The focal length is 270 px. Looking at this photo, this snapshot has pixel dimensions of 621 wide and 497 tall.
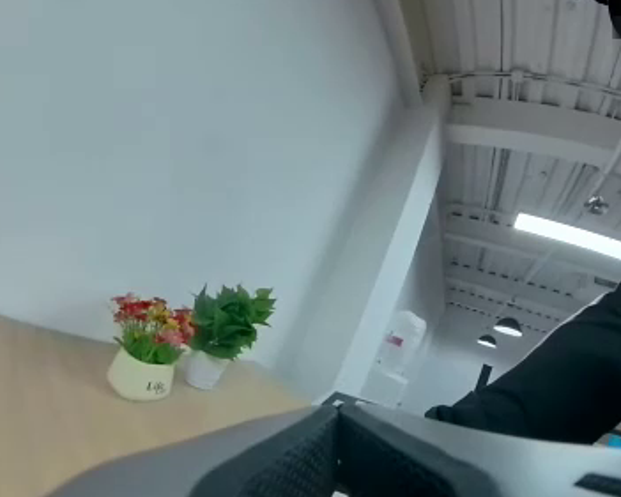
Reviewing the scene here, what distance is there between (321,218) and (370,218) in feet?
1.56

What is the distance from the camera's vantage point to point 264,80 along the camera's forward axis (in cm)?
110.9

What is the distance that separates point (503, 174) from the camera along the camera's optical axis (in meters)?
2.94

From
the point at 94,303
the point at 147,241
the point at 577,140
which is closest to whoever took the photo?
the point at 94,303

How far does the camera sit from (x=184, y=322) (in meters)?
0.60

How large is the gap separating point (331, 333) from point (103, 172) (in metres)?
1.50

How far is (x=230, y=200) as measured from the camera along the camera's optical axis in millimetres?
1136

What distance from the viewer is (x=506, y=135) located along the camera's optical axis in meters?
1.98

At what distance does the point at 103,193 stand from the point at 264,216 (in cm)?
70.6

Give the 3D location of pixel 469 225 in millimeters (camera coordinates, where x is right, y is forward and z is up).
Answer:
(2676, 4045, 430)

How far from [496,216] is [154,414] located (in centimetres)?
470.9

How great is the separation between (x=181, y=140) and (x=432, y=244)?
12.970 feet

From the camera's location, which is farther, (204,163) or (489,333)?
(489,333)

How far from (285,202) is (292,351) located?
96.9cm

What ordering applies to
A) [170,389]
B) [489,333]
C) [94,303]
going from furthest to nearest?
[489,333]
[94,303]
[170,389]

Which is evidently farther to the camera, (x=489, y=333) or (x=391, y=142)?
(x=489, y=333)

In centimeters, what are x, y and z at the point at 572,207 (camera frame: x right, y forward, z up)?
(346.3, 259.8, 63.2)

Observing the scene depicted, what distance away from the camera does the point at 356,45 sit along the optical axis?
60.18 inches

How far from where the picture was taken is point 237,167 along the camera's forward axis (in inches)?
44.39

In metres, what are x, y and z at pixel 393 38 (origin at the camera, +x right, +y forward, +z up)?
(0.600, 1.752, 1.668)

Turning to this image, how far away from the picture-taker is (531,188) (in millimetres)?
2840

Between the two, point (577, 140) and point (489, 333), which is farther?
point (489, 333)

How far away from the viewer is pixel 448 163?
10.878 feet
